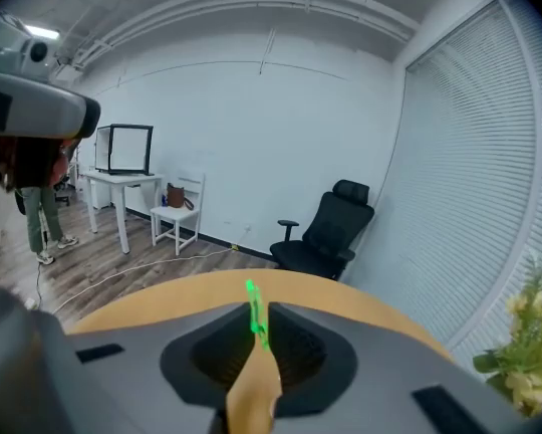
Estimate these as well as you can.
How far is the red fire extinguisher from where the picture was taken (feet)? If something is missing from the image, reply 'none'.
none
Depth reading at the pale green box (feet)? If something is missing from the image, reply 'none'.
none
